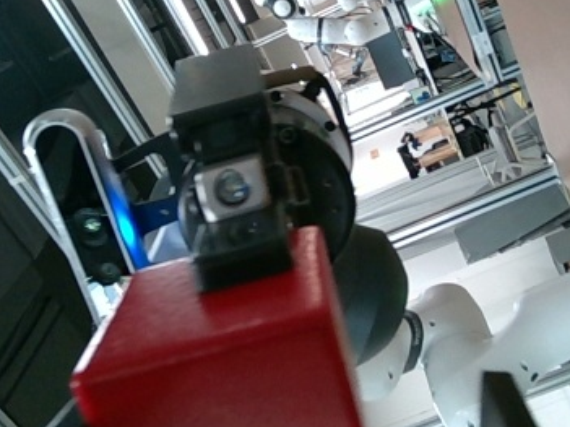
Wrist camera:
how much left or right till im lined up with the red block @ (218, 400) Roughly 0.7in left.
